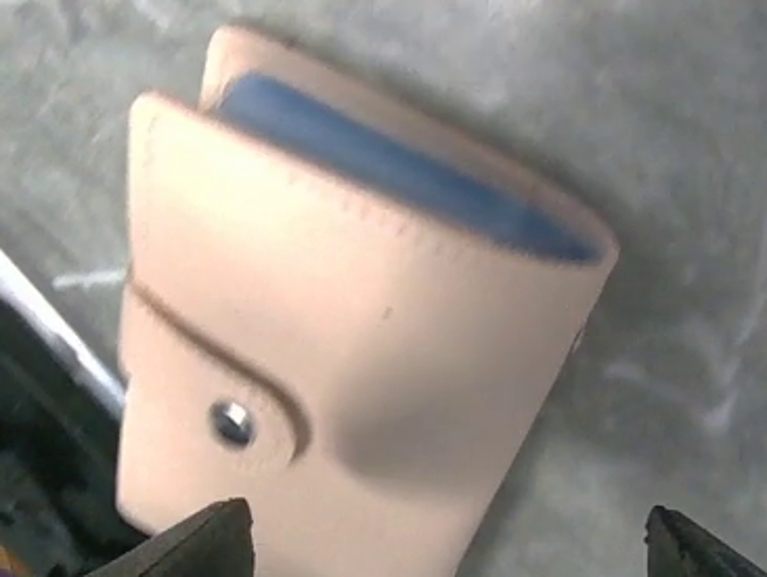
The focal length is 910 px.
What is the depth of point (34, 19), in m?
0.162
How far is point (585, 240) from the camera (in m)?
0.140
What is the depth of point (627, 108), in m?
0.136
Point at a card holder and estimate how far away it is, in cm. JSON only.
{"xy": [359, 296], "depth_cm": 14.1}
